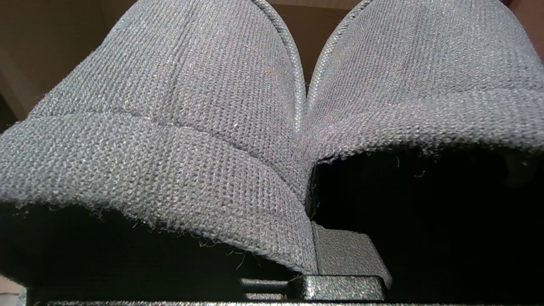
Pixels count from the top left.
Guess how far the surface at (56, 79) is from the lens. ~86.0 centimetres.
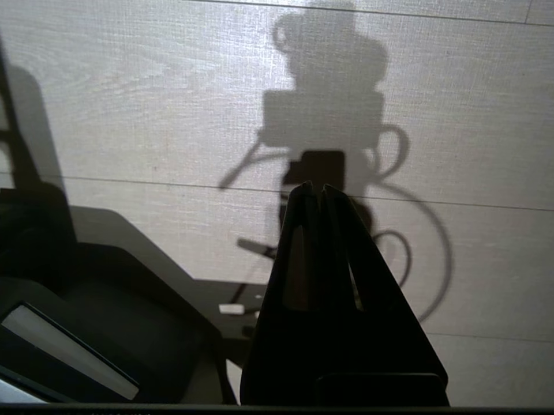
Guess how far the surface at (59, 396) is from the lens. ~25.5 centimetres.
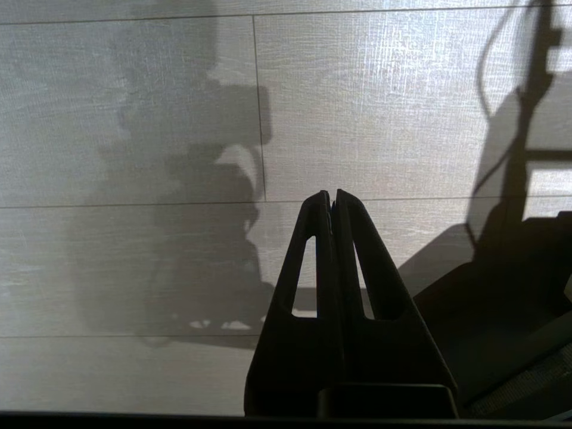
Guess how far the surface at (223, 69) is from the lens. ~39.8 centimetres.
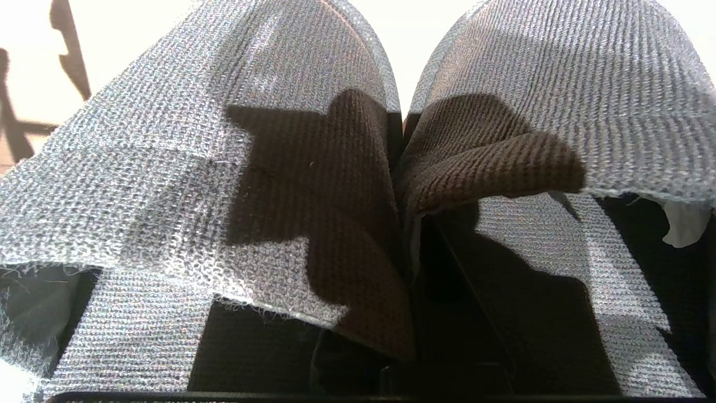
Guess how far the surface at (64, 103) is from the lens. ~40.3 centimetres.
